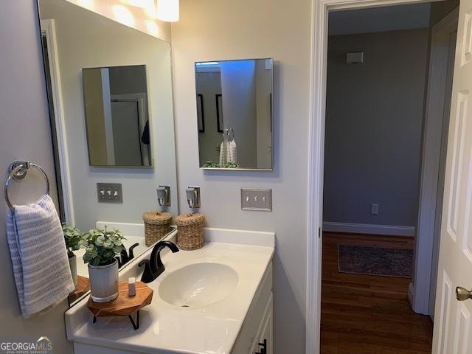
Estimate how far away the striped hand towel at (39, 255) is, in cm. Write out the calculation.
Edge pixels: (27, 204), (49, 307)
True size ~ 28.4 cm
Size in pixels = sqrt((49 - 27)**2 + (307 - 204)**2) = 105 px
Focal length ~ 350 px
Distance from the camera = focal length * true size / size in pixels = 350 * 28.4 / 105 = 94.7 cm
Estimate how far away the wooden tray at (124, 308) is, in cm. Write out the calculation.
Edge pixels: (86, 303), (150, 303)
True size ~ 20.8 cm
Size in pixels = 150 - 86 = 64 px
Distance from the camera = focal length * true size / size in pixels = 350 * 20.8 / 64 = 113.8 cm
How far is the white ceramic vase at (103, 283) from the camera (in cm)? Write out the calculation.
Edge pixels: (115, 259), (93, 300)
True size ~ 15.4 cm
Size in pixels = sqrt((115 - 93)**2 + (300 - 259)**2) = 47 px
Distance from the camera = focal length * true size / size in pixels = 350 * 15.4 / 47 = 114.7 cm
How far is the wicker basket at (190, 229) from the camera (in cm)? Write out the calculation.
Edge pixels: (190, 213), (190, 250)
True size ~ 19.1 cm
Size in pixels = 250 - 213 = 37 px
Distance from the camera = focal length * true size / size in pixels = 350 * 19.1 / 37 = 180.7 cm
